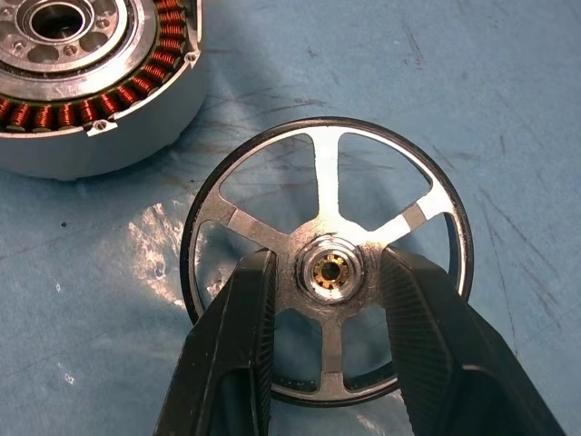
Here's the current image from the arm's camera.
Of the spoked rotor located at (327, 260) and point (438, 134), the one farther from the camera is point (438, 134).
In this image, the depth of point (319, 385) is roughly 9.9 cm.
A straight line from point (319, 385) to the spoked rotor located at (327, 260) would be 3.5 cm long.
